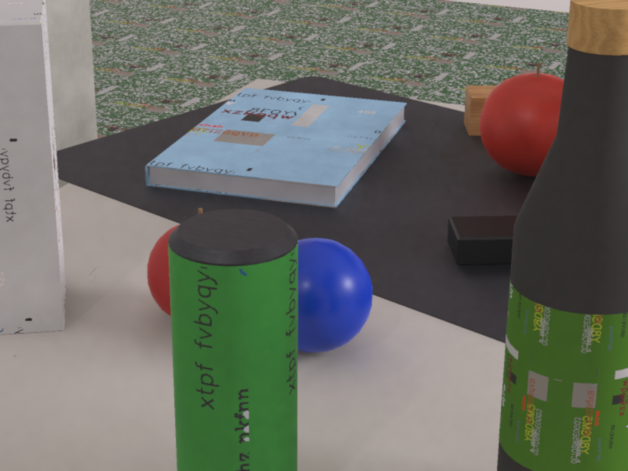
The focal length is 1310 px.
Relative to the camera, is the ball at pixel <330, 295> farther off than the book at pixel <280, 147>? Answer: No
Depth of the block at pixel <481, 239> from the viewer, in inches? Answer: 32.5 inches
what is distance of the spot at pixel <410, 258> to the camera
(Unit: inches) Answer: 33.2 inches
From the camera, how far is the spot at pixel <239, 456>, in inches? Answer: 21.5 inches
Depth comparison between the spot at pixel <66, 109> and the spot at pixel <202, 147>: which is farther? Answer: The spot at pixel <66, 109>
How far does the spot at pixel <290, 413> lie from the point of view of this shot, in inches? Answer: 21.9 inches
Estimate the depth separation of the spot at pixel <181, 120> relative to the spot at pixel <555, 453>. (Unit: inches) Answer: 22.7 inches
